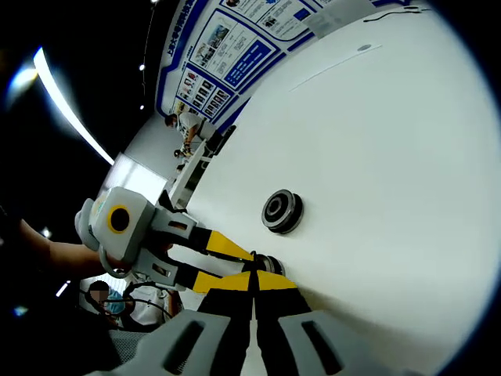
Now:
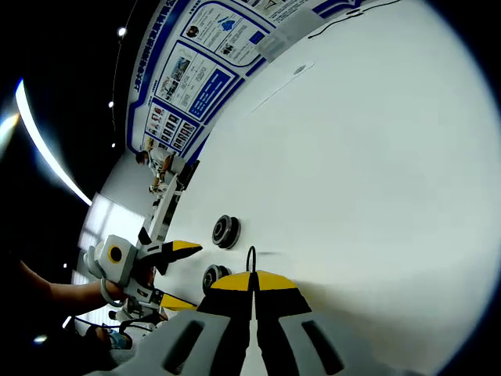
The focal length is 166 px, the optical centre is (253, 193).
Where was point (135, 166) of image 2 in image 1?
[164, 128]
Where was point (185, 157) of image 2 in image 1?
[216, 123]
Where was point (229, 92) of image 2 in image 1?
[269, 64]
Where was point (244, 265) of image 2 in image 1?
[309, 262]
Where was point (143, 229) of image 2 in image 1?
[165, 191]
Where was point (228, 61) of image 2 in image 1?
[270, 34]
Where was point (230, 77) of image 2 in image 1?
[271, 49]
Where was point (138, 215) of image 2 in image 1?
[160, 177]
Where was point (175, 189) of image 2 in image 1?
[202, 155]
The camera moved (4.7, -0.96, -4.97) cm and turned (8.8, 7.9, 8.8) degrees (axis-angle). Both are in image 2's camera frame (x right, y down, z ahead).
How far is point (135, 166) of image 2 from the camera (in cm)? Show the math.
Same point in image 1: (164, 128)
Lens distortion: too large to triangulate
Depth ~ 371.2 cm
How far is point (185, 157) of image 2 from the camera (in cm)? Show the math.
Same point in image 1: (216, 123)
Lens distortion: too large to triangulate
Depth ~ 361.3 cm
